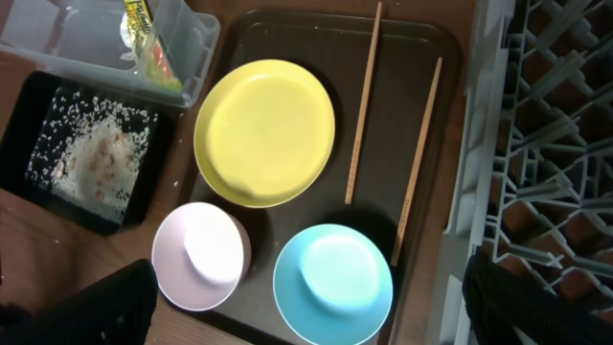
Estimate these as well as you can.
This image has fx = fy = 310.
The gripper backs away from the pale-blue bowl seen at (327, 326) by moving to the left.
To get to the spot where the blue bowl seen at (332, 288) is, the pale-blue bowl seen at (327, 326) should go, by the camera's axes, 1cm right, 3cm up and 2cm forward.
